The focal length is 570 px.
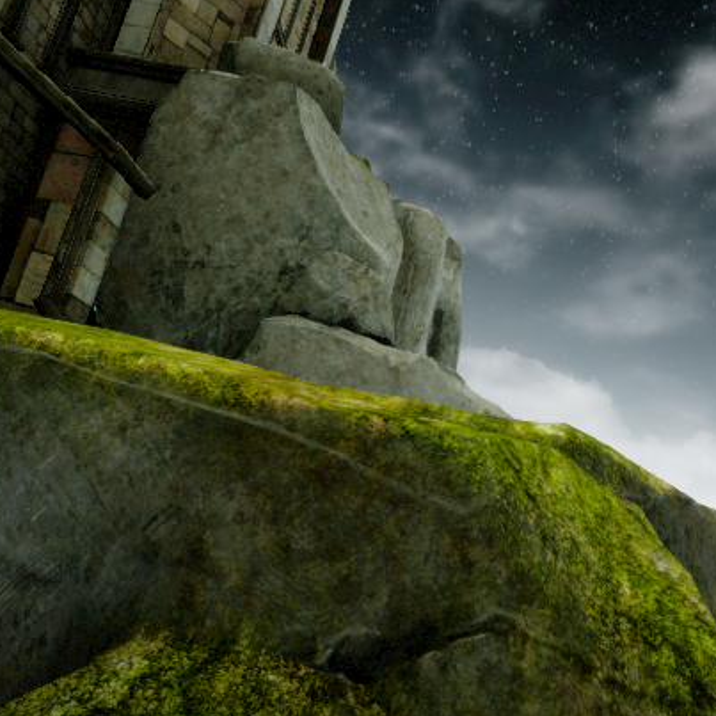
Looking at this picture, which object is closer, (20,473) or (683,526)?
(20,473)

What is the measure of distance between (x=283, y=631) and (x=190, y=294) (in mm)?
8037

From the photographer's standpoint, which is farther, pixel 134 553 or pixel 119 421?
pixel 119 421

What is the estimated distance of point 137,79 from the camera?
436 inches

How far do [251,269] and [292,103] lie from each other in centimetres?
300

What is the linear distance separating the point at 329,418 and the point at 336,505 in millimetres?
313

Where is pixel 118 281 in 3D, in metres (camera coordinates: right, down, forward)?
(-3.95, -1.22, 9.26)

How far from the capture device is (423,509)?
61.7 inches

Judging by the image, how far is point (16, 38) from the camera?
10.0 metres

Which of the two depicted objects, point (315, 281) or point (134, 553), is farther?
point (315, 281)

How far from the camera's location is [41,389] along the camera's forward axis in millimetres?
2050

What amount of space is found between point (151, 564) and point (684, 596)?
1.63 meters

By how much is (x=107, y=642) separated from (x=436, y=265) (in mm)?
13318

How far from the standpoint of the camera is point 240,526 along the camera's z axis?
163cm

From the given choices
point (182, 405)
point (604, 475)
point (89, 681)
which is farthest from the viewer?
point (604, 475)

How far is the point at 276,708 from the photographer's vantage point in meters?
1.25

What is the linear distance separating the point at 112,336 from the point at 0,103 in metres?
9.39

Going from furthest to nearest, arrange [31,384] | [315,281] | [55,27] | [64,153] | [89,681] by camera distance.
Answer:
1. [55,27]
2. [315,281]
3. [64,153]
4. [31,384]
5. [89,681]

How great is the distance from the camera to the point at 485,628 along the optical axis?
1.36 metres

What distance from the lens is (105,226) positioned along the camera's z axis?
747 centimetres

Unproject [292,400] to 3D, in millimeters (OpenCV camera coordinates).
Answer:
(-226, 150, 1898)

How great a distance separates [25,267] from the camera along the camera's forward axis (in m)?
7.03

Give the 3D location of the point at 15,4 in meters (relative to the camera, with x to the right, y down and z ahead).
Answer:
(-5.79, -5.88, 9.85)
